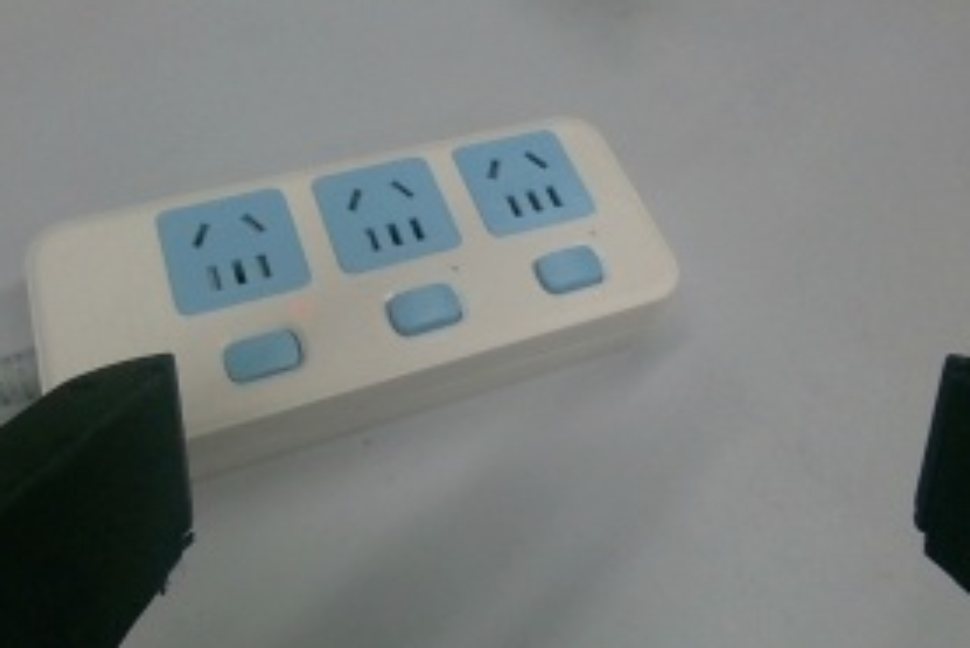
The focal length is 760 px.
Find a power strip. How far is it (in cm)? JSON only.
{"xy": [351, 288], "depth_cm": 19.7}
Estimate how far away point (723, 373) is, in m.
0.24
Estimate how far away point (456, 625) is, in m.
0.19
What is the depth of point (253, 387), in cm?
18.2
